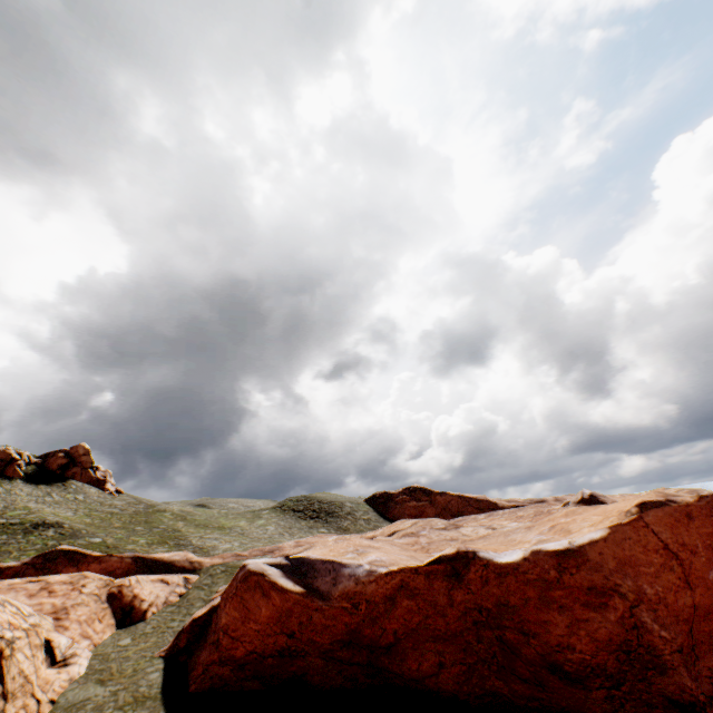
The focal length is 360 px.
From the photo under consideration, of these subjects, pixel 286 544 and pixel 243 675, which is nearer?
pixel 243 675

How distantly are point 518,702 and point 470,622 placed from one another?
12.6 feet

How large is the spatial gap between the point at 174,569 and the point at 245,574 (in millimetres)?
18595

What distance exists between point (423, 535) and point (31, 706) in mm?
21444

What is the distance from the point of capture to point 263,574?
17.8 metres

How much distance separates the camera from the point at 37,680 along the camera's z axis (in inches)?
639

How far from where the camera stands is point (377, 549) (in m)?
20.3

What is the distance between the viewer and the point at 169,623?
23.5 m

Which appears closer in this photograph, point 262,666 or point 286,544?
point 262,666

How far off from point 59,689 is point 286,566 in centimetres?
1165

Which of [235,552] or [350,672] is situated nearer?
[350,672]

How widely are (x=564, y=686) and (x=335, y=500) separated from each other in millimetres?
50229

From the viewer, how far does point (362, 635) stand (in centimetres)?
1633

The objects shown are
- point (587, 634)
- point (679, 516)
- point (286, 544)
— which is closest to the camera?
point (587, 634)

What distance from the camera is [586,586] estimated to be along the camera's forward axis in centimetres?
1453

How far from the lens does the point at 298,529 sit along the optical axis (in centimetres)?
5041

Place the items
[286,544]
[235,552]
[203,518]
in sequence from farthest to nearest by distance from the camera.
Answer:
[203,518]
[286,544]
[235,552]

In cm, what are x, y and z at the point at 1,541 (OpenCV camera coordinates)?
(-3596, 1880, 3612)

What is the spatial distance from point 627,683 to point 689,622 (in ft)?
11.6

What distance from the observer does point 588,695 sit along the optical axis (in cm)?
1464

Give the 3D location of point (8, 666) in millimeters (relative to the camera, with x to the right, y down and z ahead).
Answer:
(-14702, 13102, 15055)

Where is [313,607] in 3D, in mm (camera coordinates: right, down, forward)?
(-2008, 11759, 16688)

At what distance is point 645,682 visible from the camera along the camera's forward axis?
14.3m
